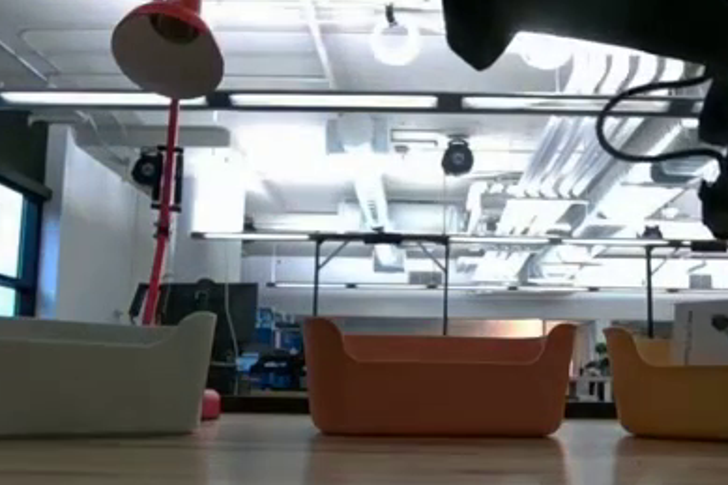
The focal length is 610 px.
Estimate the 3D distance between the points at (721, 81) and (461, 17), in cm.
33.0
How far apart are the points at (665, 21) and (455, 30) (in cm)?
8.4
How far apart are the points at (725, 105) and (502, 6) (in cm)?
34.7
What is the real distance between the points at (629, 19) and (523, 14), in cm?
3.3
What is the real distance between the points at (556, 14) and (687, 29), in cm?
3.8
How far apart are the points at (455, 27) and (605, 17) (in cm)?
6.8
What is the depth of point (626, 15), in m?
0.178
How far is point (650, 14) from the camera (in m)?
0.177
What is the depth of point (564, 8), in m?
0.183
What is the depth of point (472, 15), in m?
0.218
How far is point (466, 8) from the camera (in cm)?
21.7
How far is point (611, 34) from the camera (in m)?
0.185
